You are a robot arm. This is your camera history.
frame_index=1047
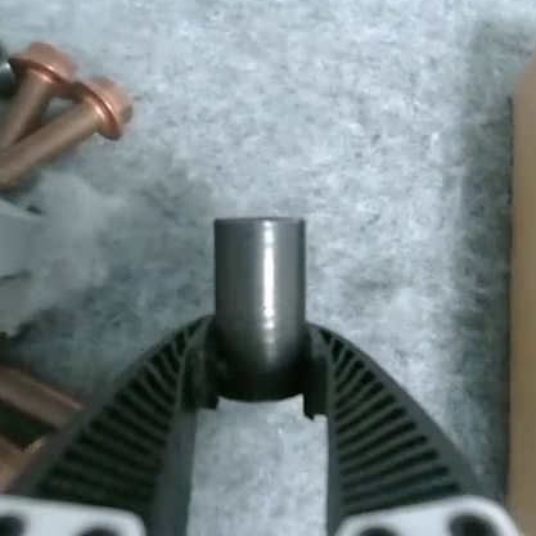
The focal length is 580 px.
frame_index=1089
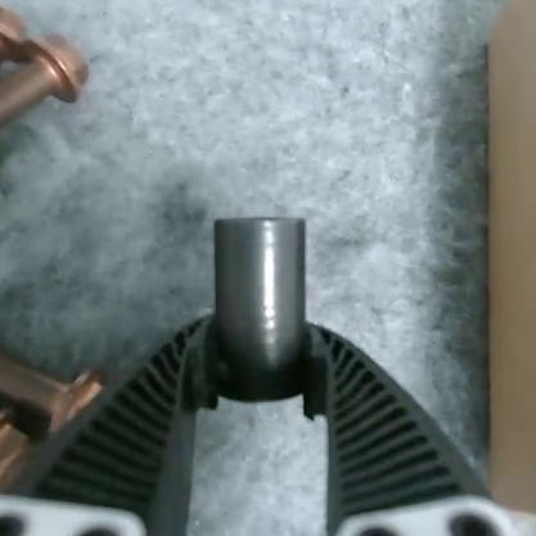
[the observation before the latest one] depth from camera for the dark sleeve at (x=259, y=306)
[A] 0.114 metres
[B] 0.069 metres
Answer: A
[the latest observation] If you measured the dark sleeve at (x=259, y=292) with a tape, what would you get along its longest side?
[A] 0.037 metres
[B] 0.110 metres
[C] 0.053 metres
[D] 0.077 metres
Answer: A
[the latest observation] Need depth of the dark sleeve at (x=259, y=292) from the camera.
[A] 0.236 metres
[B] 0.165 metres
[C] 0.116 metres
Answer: C
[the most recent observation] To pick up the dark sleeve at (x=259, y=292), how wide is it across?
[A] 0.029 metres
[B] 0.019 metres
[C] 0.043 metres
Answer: B
